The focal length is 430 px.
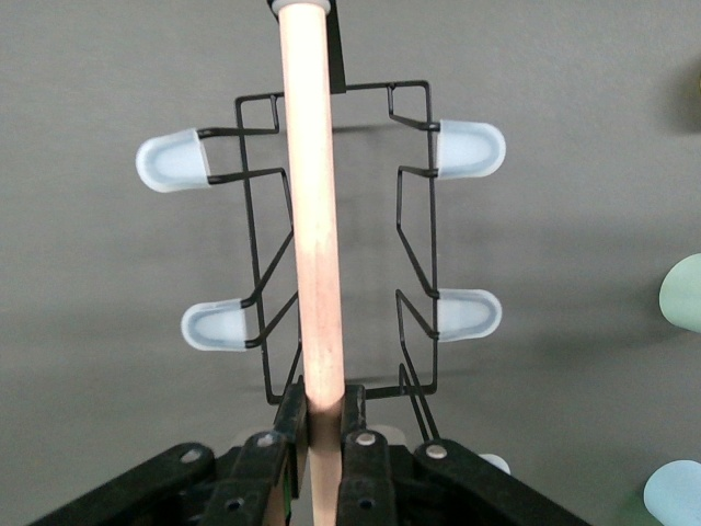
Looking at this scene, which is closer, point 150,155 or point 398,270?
point 150,155

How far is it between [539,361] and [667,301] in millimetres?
133

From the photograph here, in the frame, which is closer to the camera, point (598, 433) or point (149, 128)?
point (149, 128)

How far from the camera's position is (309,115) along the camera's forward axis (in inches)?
4.86

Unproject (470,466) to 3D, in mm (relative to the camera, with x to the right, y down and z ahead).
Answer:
(29, 49, 105)

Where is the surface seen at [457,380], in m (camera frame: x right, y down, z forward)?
(0.103, 0.113, 0.424)

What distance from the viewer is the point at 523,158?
382 millimetres

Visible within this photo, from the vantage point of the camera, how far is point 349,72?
14.17 inches

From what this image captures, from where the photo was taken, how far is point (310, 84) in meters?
0.12

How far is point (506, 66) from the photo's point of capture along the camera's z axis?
1.198 ft

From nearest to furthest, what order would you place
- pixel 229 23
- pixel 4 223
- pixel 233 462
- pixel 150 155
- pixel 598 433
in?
pixel 233 462 < pixel 150 155 < pixel 229 23 < pixel 4 223 < pixel 598 433

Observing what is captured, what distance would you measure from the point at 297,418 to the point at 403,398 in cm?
30.6

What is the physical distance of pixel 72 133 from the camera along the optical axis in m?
0.36

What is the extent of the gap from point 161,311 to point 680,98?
511 mm

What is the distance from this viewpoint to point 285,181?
1.238 feet

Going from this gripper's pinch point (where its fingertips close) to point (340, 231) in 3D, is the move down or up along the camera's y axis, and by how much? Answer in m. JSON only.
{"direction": "up", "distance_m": 0.095}

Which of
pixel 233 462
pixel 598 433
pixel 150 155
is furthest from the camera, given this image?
pixel 598 433

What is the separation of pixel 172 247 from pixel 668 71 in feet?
1.54

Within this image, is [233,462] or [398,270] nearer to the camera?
[233,462]

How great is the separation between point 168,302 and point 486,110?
33.7 centimetres

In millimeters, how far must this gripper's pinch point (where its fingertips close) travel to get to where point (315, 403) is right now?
26

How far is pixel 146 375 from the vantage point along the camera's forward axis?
15.98 inches

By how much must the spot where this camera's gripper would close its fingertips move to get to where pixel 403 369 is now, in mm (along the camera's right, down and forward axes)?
(56, 32, 230)

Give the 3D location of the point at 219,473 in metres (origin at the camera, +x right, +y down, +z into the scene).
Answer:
(-0.036, 0.055, 0.112)

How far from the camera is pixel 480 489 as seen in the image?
0.10 meters

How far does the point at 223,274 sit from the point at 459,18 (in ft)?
0.99

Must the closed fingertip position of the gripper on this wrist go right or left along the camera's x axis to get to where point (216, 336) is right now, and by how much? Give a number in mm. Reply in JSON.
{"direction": "left", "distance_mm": 43}
